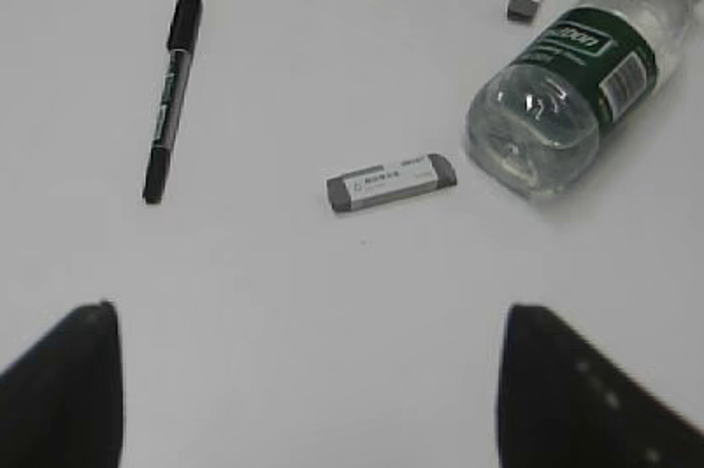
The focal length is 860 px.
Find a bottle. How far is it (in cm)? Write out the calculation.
Position in the image: (580, 69)
Edge pixels: (556, 23), (638, 105)
Size in pixels = sqrt((638 - 556)^2 + (105 - 23)^2) = 116 px
Actual size: about 5.2 cm
Depth = focal length * actual size / size in pixels = 860 * 5.2 / 116 = 38.6 cm
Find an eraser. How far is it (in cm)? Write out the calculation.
Position in the image: (390, 183)
Edge pixels: (329, 198), (451, 166)
Size in pixels = sqrt((451 - 329)^2 + (198 - 166)^2) = 126 px
Actual size: about 6.3 cm
Depth = focal length * actual size / size in pixels = 860 * 6.3 / 126 = 43.0 cm
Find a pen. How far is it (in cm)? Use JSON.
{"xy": [171, 93], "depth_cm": 44.1}
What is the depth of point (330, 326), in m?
0.372
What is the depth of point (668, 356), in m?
0.372
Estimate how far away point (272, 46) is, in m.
0.475
